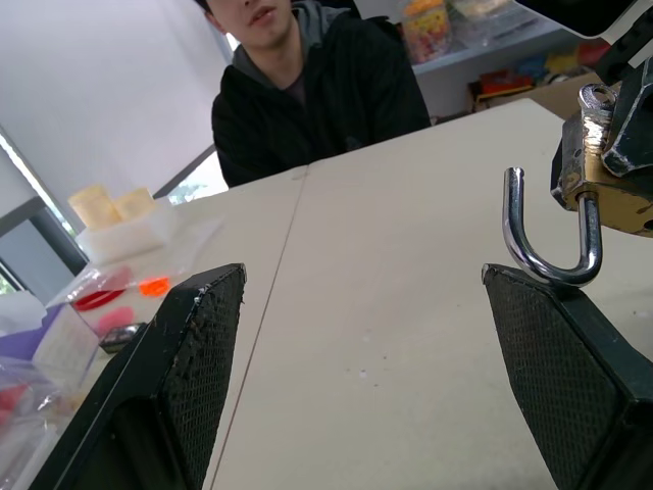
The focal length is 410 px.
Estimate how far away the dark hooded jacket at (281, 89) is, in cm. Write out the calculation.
Actual size: about 43.6 cm
Endpoints: (212, 111), (404, 51)
Size in pixels = sqrt((404 - 212)^2 + (111 - 51)^2) = 201 px
Depth = focal length * actual size / size in pixels = 410 * 43.6 / 201 = 88.9 cm
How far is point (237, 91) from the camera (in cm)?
84.9
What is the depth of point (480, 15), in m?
1.294
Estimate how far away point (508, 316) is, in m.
0.090
